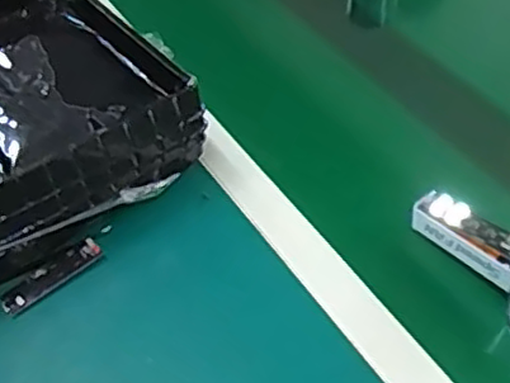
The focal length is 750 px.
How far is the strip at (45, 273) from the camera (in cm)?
63.3
